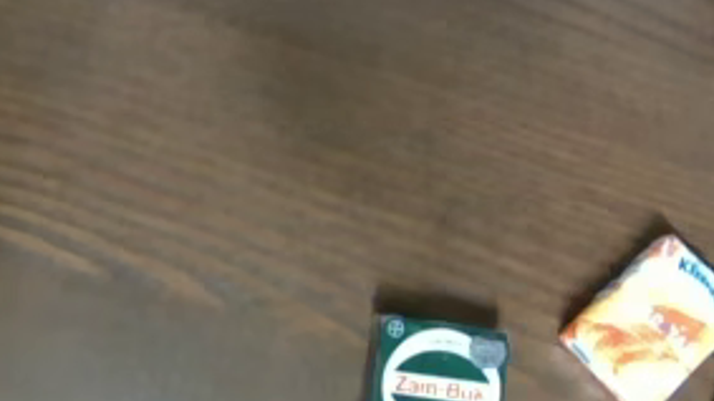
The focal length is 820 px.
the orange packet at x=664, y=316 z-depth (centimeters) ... 39.3
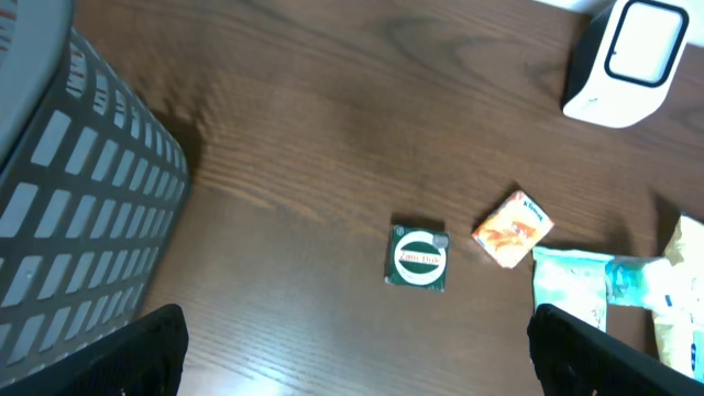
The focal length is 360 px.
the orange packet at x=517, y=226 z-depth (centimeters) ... 38.9
